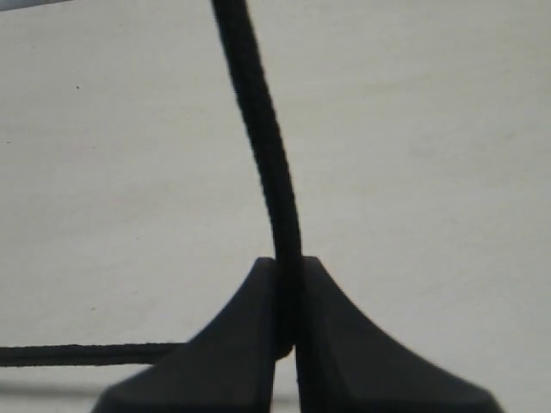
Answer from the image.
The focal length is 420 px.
Operator: From where this photo was taken, how far away is pixel (275, 147)? Tell me briefly.
Robot: The z-distance from the camera to pixel (275, 147) is 9 cm.
Operator: At what distance from the camera does pixel (149, 98) appear? Tell me briefly.
Robot: The distance from the camera to pixel (149, 98) is 34 cm.
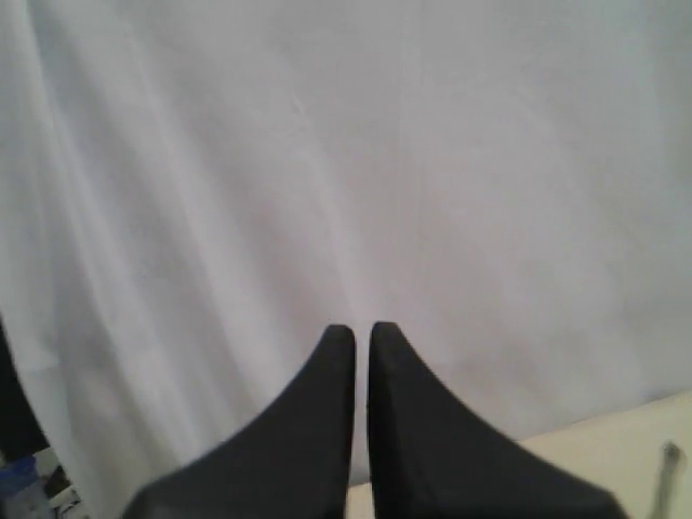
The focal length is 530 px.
Operator: From where this photo was taken, how far away is pixel (420, 321)? Tell me briefly.
Robot: The z-distance from the camera to pixel (420, 321) is 72 cm.
Operator: At what distance from the camera does the white curtain at (433, 163) appear? Tell me briefly.
Robot: The distance from the camera to the white curtain at (433, 163) is 67 cm.
